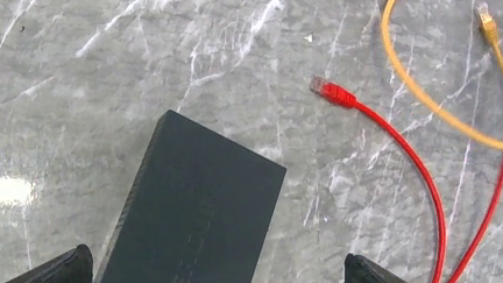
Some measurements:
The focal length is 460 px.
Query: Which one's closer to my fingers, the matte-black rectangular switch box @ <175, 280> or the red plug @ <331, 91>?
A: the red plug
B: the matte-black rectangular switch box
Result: B: the matte-black rectangular switch box
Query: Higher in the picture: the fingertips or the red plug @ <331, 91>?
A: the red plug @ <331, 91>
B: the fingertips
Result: A: the red plug @ <331, 91>
